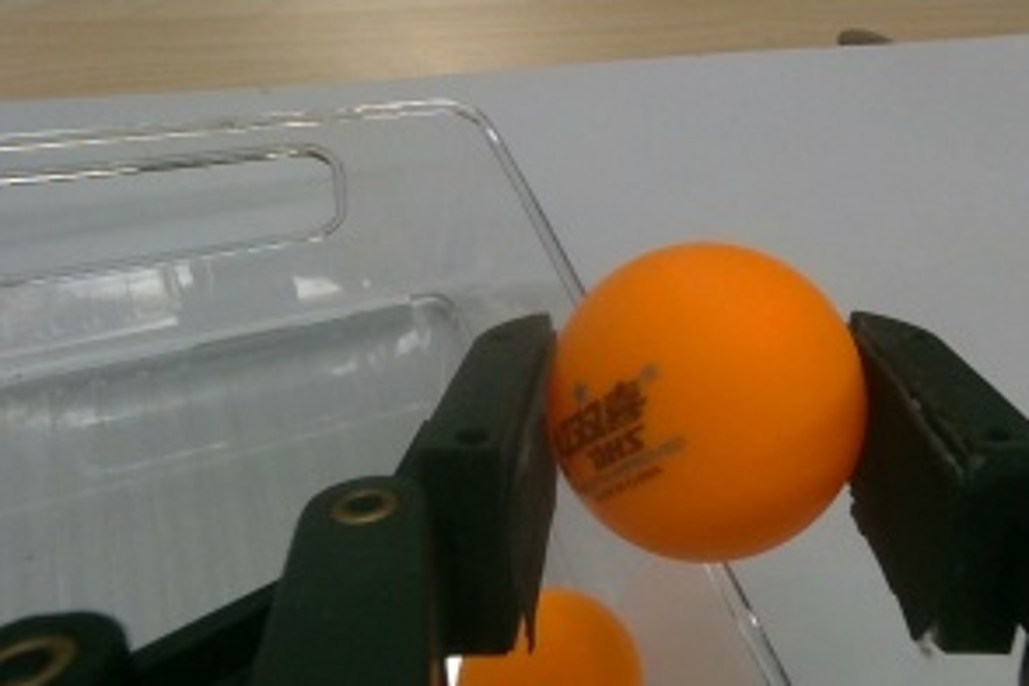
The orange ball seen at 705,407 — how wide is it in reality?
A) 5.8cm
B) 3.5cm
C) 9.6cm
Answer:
B
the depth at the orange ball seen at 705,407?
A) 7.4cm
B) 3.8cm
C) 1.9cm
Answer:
A
